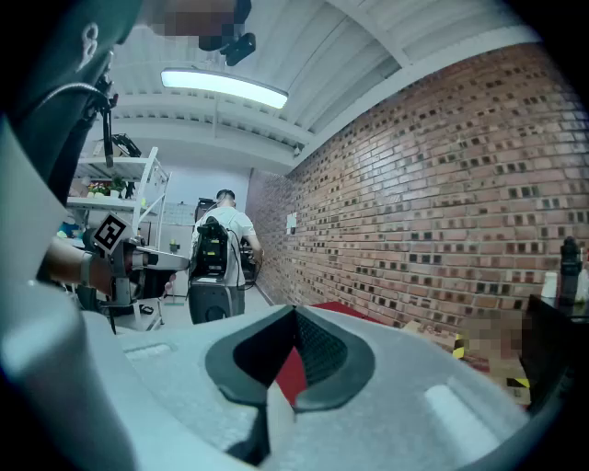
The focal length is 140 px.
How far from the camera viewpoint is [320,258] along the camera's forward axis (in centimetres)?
138.5

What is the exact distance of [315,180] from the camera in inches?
62.69

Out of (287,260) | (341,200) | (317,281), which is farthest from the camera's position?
(287,260)

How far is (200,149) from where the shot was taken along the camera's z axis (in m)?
1.648

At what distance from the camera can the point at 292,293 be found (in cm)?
181.8

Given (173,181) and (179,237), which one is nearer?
(179,237)

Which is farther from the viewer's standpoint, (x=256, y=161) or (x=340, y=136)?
(x=256, y=161)

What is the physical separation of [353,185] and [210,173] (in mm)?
5449

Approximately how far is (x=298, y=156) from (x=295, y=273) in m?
1.789

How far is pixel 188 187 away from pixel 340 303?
19.075 feet

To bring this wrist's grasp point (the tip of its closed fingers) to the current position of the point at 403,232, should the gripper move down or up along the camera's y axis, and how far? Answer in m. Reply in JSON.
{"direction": "up", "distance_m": 0.087}

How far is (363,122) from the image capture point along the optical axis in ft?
3.186

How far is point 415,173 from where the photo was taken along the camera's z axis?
642 millimetres

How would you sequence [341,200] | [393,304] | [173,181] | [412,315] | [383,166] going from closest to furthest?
1. [412,315]
2. [393,304]
3. [383,166]
4. [341,200]
5. [173,181]

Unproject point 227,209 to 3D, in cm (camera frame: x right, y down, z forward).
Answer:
(-53.0, -22.7, 102.8)

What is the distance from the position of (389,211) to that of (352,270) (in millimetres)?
522

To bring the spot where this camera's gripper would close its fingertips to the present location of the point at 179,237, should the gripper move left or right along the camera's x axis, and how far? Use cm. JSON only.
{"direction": "left", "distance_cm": 213.8}

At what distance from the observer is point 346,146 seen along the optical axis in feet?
3.820

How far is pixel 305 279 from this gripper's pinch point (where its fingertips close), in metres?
1.555

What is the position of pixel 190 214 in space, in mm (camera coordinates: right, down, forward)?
(-1970, -435, 2242)

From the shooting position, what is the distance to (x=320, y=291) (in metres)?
1.330

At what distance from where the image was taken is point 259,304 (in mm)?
2451

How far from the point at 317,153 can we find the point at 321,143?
0.138 m

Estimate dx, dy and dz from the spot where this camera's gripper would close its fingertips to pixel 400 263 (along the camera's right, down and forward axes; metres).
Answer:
(0.642, 0.101, 0.603)

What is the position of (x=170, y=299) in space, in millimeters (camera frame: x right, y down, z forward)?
(-2348, 1168, 1985)

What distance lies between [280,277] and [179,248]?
1.949 m

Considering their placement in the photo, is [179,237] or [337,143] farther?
[179,237]
